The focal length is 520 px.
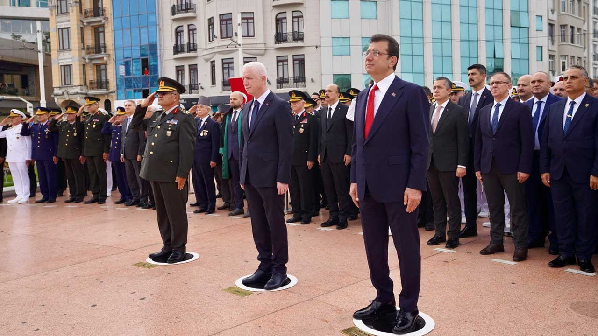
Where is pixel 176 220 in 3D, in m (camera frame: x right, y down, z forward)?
(-1.44, 0.62, 6.11)

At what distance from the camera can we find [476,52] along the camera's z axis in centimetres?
4144

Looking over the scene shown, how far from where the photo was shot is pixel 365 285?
493 centimetres

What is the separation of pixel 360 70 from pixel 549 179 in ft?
110

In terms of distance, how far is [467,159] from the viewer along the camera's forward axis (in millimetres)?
6488

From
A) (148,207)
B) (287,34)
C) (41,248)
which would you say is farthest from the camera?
(287,34)

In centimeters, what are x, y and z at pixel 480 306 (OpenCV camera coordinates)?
(149, 114, 427)

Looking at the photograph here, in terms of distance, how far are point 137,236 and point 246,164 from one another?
3256 mm

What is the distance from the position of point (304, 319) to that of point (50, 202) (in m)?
9.51

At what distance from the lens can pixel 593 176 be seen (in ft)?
17.0

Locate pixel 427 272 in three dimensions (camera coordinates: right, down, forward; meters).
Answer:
(1.31, 1.07, 5.33)

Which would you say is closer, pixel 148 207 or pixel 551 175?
pixel 551 175

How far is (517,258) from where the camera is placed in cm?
570

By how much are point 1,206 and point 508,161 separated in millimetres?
10535

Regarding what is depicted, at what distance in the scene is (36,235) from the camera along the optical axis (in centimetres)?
805

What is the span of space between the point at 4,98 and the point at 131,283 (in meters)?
49.2

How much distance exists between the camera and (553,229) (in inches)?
241

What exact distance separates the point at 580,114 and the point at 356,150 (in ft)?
9.09

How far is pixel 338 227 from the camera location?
7797 mm

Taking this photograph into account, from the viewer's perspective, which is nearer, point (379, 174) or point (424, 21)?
point (379, 174)

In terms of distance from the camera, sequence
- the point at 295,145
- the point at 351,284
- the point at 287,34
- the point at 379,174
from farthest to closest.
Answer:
the point at 287,34 > the point at 295,145 > the point at 351,284 > the point at 379,174

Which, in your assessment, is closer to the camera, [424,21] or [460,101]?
[460,101]

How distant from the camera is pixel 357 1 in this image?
37.8 m
